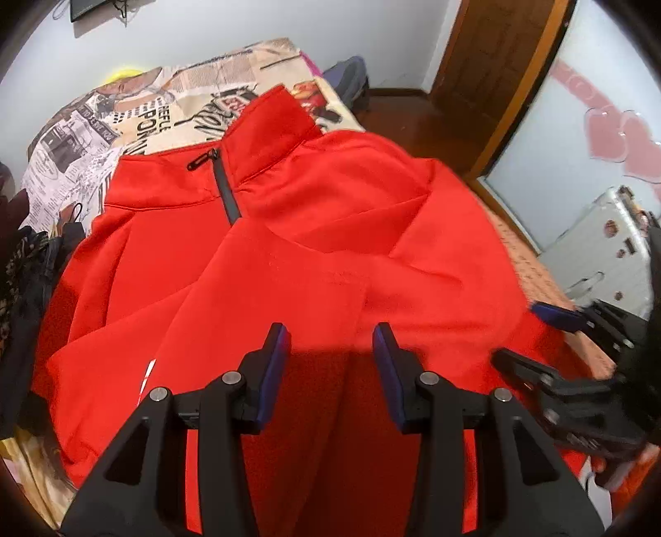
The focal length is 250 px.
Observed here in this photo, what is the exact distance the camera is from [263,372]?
81mm

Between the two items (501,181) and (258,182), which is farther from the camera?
(501,181)

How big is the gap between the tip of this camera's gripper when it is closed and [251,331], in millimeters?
44

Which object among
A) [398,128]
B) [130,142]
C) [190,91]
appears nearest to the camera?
[130,142]

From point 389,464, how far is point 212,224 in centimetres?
19.4

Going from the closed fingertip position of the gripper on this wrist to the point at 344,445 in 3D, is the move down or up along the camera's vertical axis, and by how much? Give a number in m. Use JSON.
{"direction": "down", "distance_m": 0.054}

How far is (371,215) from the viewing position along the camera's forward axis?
0.18 meters

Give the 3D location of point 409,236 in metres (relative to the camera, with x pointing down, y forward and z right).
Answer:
(-0.022, 0.176, 0.056)

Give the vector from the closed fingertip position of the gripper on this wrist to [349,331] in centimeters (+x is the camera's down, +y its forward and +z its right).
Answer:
(0.0, 0.2, 1.0)

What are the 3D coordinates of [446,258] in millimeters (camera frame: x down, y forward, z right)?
(-6, 168, 82)

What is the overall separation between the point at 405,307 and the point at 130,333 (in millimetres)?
187

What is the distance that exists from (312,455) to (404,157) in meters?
0.24

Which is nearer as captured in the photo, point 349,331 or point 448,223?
point 349,331

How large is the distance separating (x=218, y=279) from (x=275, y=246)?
44 mm

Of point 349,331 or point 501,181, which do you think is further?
point 501,181

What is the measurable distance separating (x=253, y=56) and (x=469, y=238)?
1.975 ft

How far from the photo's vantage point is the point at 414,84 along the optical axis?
5.201 feet

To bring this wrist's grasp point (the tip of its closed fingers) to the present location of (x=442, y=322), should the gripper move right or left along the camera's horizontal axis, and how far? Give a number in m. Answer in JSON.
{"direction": "right", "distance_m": 0.066}

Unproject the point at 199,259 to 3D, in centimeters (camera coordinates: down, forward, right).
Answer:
(-0.5, 16.6, -9.5)

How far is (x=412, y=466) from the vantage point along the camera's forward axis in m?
0.10

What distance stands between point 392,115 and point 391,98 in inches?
12.38

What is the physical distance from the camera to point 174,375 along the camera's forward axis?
0.358ft

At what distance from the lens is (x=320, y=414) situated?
111 mm

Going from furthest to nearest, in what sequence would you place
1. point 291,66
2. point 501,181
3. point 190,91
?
point 501,181 > point 291,66 > point 190,91

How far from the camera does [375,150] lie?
0.20 meters

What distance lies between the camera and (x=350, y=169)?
0.19m

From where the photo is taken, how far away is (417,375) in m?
0.08
